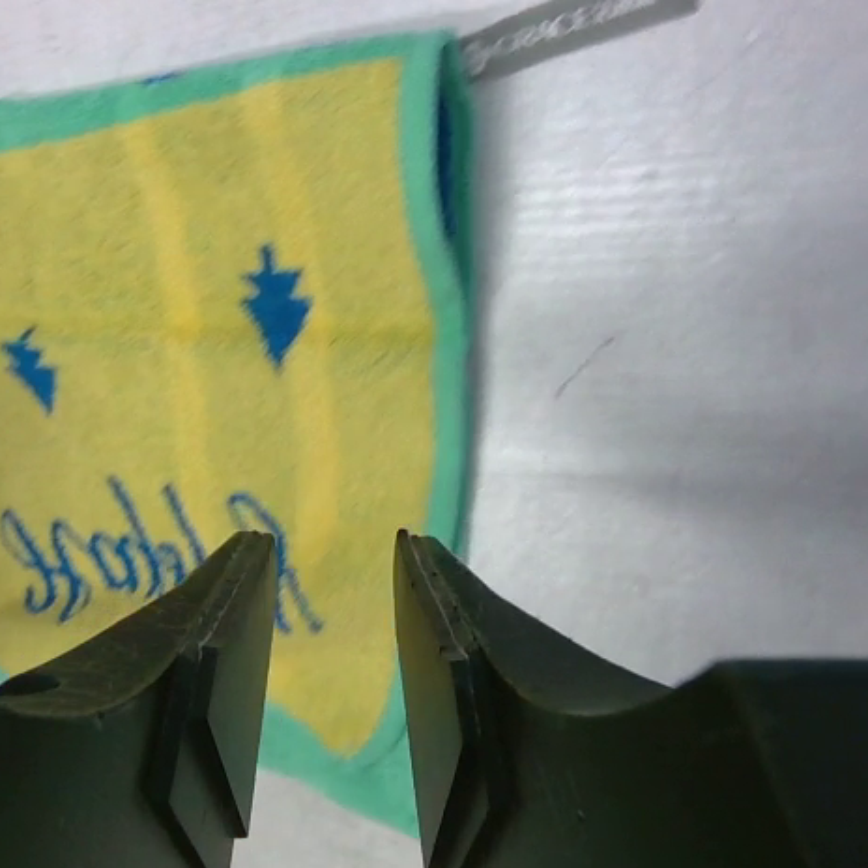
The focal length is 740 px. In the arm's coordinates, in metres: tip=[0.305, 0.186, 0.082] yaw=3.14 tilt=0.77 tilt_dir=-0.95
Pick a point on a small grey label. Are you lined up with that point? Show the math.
Small grey label: at (552, 28)
Going straight down, the gripper lands at: (458, 448)
Gap right in the picture ≈ 0.018 m
Gap up in the picture ≈ 0.110 m
Picture right, in the arm's axes = (cos(yaw), sin(yaw)) = (cos(3.14), sin(3.14)) = (-1.000, 0.002)
Picture up, in the arm's axes = (-sin(yaw), cos(yaw)) = (-0.002, -1.000)
Move = gap right × picture right + gap up × picture up = 0.018 × (-1.000, 0.002) + 0.110 × (-0.002, -1.000) = (-0.018, -0.110) m
Target = tip + move = (0.305, 0.186) + (-0.018, -0.110) = (0.287, 0.076) m
Length of the move = √((-0.018)² + (-0.110)²) = 0.111 m
Lined up (within 0.02 m)? 0.111 ≥ 0.02, so no
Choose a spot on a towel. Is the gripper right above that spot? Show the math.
Towel: at (186, 285)
Going straight down, the gripper lands at: (458, 448)
Gap right in the picture ≈ -0.098 m
Gap up in the picture ≈ 0.044 m
Picture right, in the arm's axes = (cos(yaw), sin(yaw)) = (cos(3.14), sin(3.14)) = (-1.000, 0.002)
Picture up, in the arm's axes = (-sin(yaw), cos(yaw)) = (-0.002, -1.000)
Move = gap right × picture right + gap up × picture up = -0.098 × (-1.000, 0.002) + 0.044 × (-0.002, -1.000) = (0.098, -0.044) m
Target = tip + move = (0.305, 0.186) + (0.098, -0.044) = (0.403, 0.142) m
Length of the move = √(0.098² + (-0.044)²) = 0.107 m
Lined up (within 0.02 m)? 0.107 ≥ 0.02, so no
